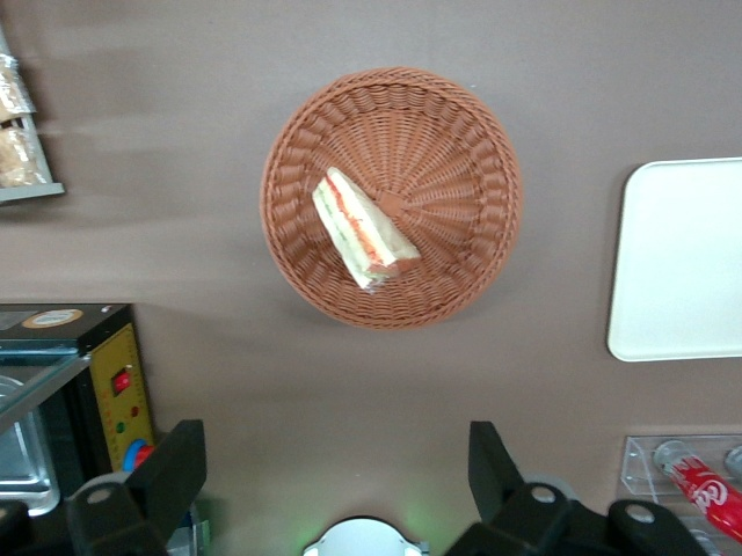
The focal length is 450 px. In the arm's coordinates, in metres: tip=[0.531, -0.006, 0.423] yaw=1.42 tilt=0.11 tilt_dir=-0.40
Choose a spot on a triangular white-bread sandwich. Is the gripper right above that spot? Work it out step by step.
Triangular white-bread sandwich: pixel (375, 249)
Where the gripper would land: (367, 254)
Gap right in the image: about 0.006 m
Gap up in the image: about 0.005 m
Image right, in the arm's axes = (cos(yaw), sin(yaw)) = (cos(1.42), sin(1.42)) = (0.150, 0.989)
Image up, in the arm's axes = (-sin(yaw), cos(yaw)) = (-0.989, 0.150)
Move = gap right * image right + gap up * image up = 0.006 * (0.150, 0.989) + 0.005 * (-0.989, 0.150) = (-0.004, 0.007) m
New position = tip + move = (0.531, -0.006) + (-0.004, 0.007) = (0.527, 0.001) m
Length of the move = sqrt((-0.004)^2 + 0.007^2) = 0.008 m
Lined up (within 0.02 m)? 0.008 < 0.02, so yes
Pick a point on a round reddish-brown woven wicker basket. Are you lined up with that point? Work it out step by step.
Round reddish-brown woven wicker basket: pixel (408, 133)
Where the gripper would land: (367, 254)
Gap right in the image: about 0.045 m
Gap up in the image: about 0.121 m
Image right, in the arm's axes = (cos(yaw), sin(yaw)) = (cos(1.42), sin(1.42)) = (0.150, 0.989)
Image up, in the arm's axes = (-sin(yaw), cos(yaw)) = (-0.989, 0.150)
Move = gap right * image right + gap up * image up = 0.045 * (0.150, 0.989) + 0.121 * (-0.989, 0.150) = (-0.113, 0.063) m
New position = tip + move = (0.531, -0.006) + (-0.113, 0.063) = (0.418, 0.057) m
Length of the move = sqrt((-0.113)^2 + 0.063^2) = 0.129 m
Lined up (within 0.02 m)? 0.129 >= 0.02, so no
